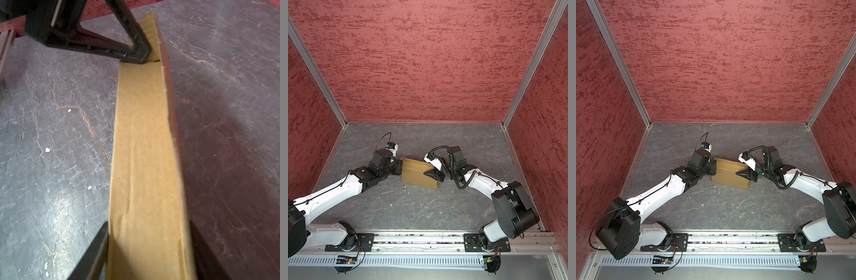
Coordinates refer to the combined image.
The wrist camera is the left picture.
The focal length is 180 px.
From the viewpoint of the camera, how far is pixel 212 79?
32.8cm

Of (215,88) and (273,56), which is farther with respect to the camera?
(273,56)

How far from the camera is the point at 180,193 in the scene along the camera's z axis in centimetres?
8.8

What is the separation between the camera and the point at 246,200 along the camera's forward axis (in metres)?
0.215

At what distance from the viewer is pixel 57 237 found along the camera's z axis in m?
0.223

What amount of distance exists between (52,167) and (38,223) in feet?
0.239

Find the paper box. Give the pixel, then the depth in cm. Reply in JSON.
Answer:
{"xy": [141, 156], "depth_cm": 10.3}

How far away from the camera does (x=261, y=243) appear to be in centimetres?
19.1

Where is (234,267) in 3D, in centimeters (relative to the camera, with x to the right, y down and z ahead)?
(9.9, 12.4, 18.5)

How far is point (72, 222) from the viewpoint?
0.230 metres

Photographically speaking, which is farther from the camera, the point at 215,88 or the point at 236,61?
the point at 236,61

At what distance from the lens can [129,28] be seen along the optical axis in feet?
0.437

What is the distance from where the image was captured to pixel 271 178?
8.81 inches

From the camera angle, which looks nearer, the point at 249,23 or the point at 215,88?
the point at 215,88

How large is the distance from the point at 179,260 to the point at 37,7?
0.506ft

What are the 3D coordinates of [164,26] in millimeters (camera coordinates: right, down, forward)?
(64, -280, 448)

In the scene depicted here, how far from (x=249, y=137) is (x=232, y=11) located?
0.377 metres

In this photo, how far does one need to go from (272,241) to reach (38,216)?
11.09 inches
